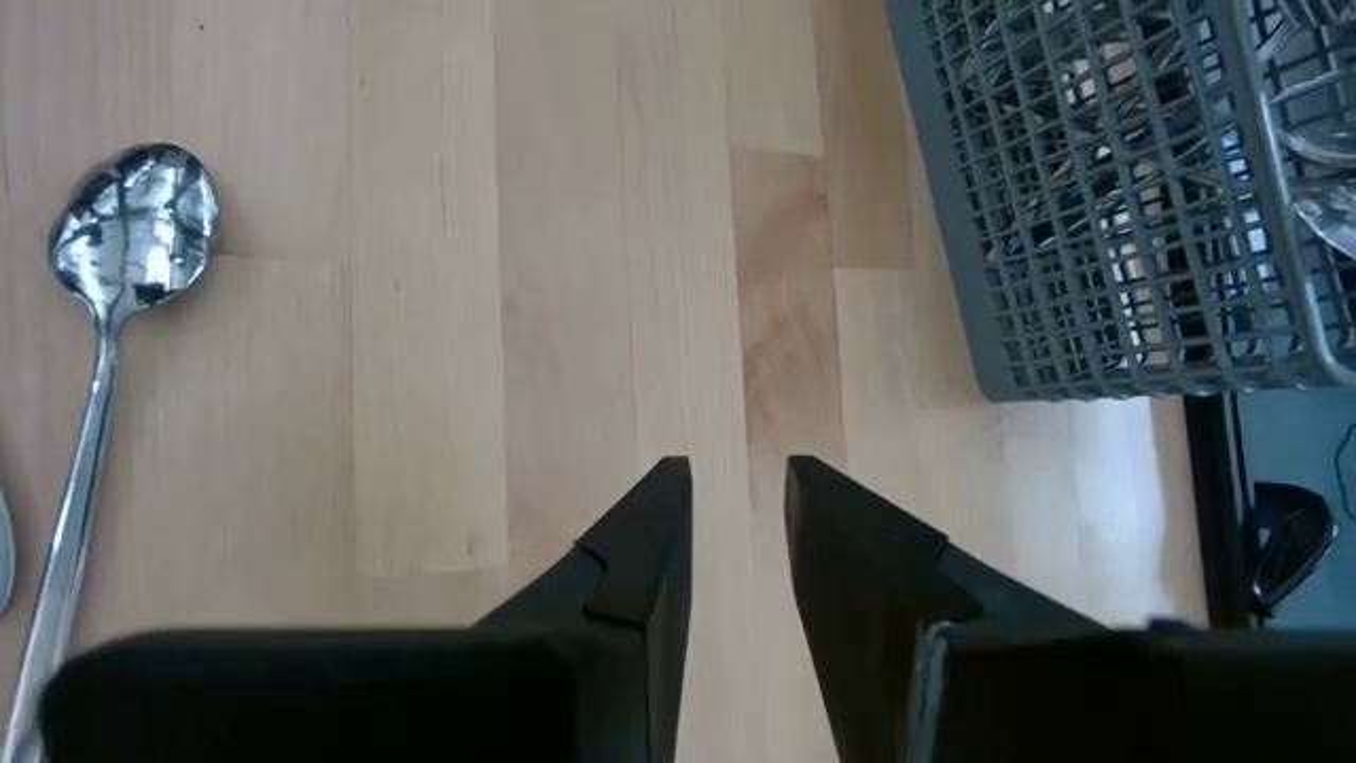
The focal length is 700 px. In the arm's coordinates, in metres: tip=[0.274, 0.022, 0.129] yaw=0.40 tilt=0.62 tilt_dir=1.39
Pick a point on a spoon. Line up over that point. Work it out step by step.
Spoon: at (128, 221)
Where the gripper would land: (558, 491)
Gap right in the image ≈ -0.127 m
Gap up in the image ≈ 0.074 m
Image right, in the arm's axes = (cos(yaw), sin(yaw)) = (cos(0.40), sin(0.40)) = (0.921, 0.389)
Image up, in the arm's axes = (-sin(yaw), cos(yaw)) = (-0.389, 0.921)
Move = gap right × image right + gap up × image up = -0.127 × (0.921, 0.389) + 0.074 × (-0.389, 0.921) = (-0.146, 0.019) m
Target = tip + move = (0.274, 0.022) + (-0.146, 0.019) = (0.128, 0.041) m
Distance to move = √((-0.146)² + 0.019²) = 0.147 m
Lined up before the move (within 0.02 m)? 0.147 ≥ 0.02, so no
